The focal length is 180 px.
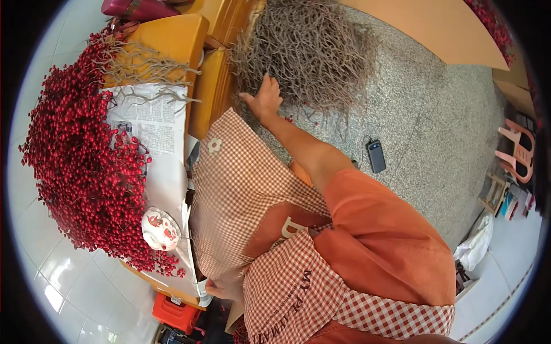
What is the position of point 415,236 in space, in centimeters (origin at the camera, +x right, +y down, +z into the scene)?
(12.6, 5.9, 11.7)

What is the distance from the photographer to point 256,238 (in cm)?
35.1

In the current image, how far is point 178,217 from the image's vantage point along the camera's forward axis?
34.3 centimetres

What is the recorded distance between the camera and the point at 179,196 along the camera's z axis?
0.312 metres

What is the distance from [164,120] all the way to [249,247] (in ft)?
1.020

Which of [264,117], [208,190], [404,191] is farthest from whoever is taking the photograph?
[404,191]

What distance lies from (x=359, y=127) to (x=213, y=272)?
31.26 inches

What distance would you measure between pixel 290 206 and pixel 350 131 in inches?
20.47

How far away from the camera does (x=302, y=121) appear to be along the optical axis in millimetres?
717

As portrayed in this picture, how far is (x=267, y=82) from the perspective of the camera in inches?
17.94

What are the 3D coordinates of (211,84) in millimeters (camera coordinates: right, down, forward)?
(-181, -234, 407)

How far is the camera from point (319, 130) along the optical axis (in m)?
0.726

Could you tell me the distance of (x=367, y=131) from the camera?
711mm

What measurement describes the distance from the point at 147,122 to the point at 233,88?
37.2cm

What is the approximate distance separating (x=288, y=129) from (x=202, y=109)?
251mm

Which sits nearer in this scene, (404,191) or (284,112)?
(284,112)

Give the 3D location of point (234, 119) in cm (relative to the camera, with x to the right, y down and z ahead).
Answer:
(-11.1, -13.3, 42.1)

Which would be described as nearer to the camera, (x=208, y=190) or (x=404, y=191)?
(x=208, y=190)

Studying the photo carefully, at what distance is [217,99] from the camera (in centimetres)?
45.6

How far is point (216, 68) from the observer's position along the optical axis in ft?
1.269

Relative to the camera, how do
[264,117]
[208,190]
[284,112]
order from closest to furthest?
[208,190]
[264,117]
[284,112]

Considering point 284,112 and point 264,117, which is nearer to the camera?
point 264,117

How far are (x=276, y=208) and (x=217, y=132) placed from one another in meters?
0.228
